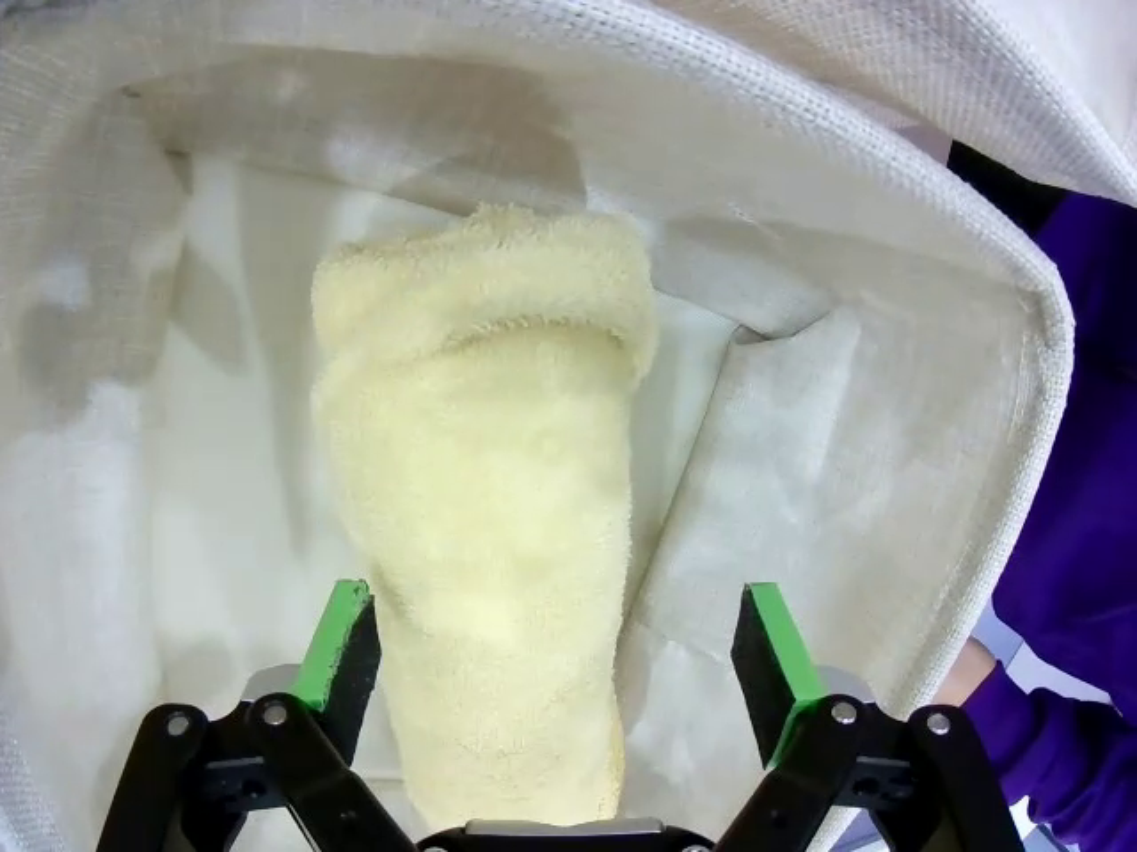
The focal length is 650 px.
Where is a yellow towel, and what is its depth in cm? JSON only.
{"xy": [487, 345], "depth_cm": 11.9}
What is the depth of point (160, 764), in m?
0.07
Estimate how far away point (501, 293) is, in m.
0.11
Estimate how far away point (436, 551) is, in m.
0.13
